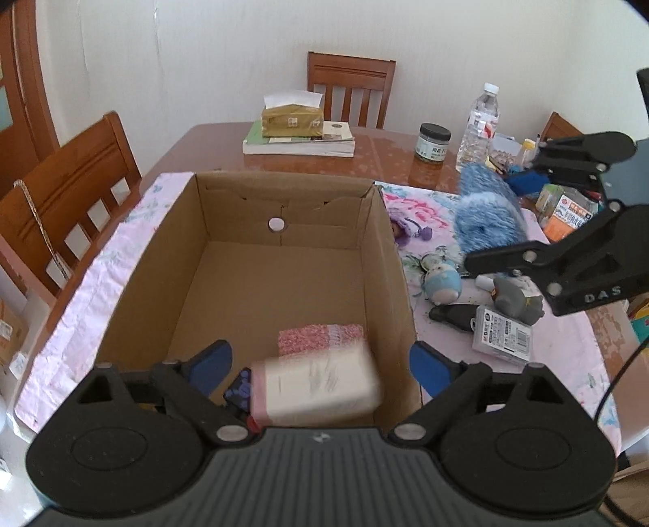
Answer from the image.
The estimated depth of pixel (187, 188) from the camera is 30.0cm.
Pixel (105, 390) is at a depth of 7.0cm.
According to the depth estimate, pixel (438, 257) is 39.3cm from the camera.
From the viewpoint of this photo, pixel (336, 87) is 117.4cm away.
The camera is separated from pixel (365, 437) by 5.7cm.
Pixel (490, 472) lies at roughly 4.3cm from the camera.
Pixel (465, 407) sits 6.7cm from the camera.
